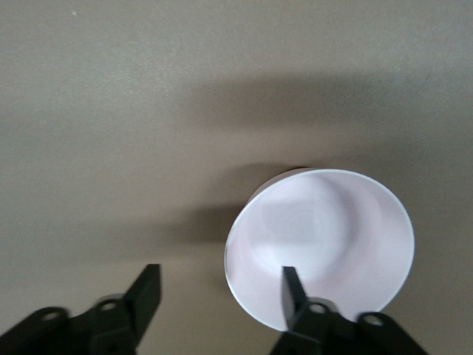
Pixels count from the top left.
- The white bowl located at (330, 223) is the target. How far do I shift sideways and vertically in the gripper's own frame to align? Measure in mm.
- It's 78 millimetres to the right and 26 millimetres up in the gripper's frame.
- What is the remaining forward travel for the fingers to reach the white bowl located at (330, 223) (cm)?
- Close to 5.0 centimetres.
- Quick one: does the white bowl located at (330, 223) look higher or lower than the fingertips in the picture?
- The white bowl located at (330, 223) is higher in the picture.
